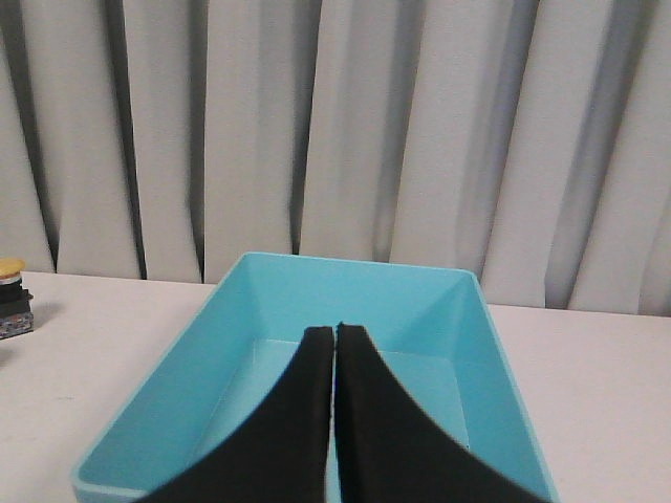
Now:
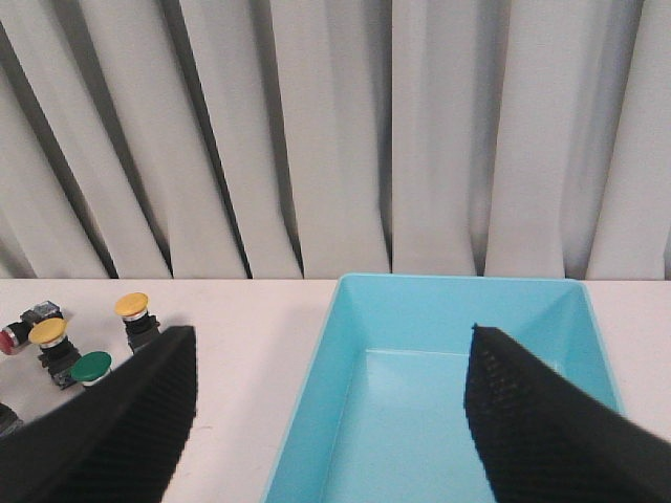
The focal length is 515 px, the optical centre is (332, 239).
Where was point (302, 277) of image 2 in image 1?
[201, 281]
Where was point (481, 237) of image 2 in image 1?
[384, 252]
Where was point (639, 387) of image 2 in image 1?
[522, 381]
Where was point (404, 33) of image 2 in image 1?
[326, 33]
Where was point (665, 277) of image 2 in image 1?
[545, 305]
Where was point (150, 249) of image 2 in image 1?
[37, 238]
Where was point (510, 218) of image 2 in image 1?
[411, 231]
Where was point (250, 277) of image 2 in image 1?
[143, 277]
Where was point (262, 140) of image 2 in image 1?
[180, 125]
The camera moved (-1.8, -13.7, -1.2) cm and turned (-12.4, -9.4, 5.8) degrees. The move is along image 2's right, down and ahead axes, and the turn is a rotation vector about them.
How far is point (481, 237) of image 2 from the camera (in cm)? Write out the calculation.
In image 1: (384, 252)
Lens distortion: small
Without the rotation = (384, 252) rotated by (12.4, 9.4, -5.8) degrees = (469, 128)
Disparity in y = 128 - 237 = -109 px
Pixels from centre = 128 - 239 = -111 px
Depth = (focal length * move down - pixels from centre * move ahead) / disparity = (515 * (-13.7) - (-111) * (-1.2)) / (-109) = (-7055.5 - 133.2) / (-109) = -7188.7 / (-109) = 66.0 cm
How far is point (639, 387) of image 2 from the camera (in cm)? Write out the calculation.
In image 1: (522, 381)
Lens distortion: small
Without the rotation = (522, 381) rotated by (12.4, 9.4, -5.8) degrees = (626, 248)
Disparity in y = 248 - 387 = -139 px
Pixels from centre = 248 - 239 = 9 px
Depth = (focal length * move down - pixels from centre * move ahead) / disparity = (515 * (-13.7) - 9 * (-1.2)) / (-139) = (-7055.5 - (-10.8)) / (-139) = -7044.7 / (-139) = 50.7 cm
